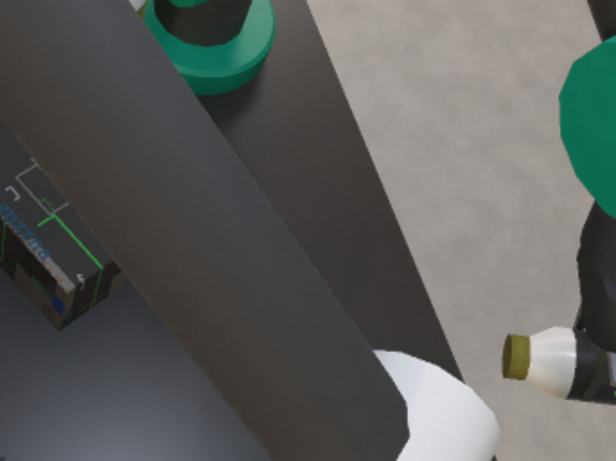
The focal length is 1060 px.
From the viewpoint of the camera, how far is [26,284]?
0.80m

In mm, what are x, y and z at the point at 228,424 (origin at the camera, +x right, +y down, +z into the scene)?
(-59, 145, 808)

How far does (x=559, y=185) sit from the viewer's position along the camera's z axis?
1867mm

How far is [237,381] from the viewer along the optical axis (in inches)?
15.76

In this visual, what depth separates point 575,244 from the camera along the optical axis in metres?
1.82

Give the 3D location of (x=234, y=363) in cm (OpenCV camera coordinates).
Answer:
(-2.7, 4.9, 39.4)

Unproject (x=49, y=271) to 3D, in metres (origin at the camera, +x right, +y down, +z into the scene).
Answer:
(-0.177, 0.028, 0.747)

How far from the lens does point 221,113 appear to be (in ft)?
3.06

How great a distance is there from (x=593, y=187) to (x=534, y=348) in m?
0.18

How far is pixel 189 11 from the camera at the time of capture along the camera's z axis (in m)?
0.88

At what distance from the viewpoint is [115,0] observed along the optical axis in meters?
0.35

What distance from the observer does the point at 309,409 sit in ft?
1.32

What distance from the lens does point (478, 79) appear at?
192.9cm
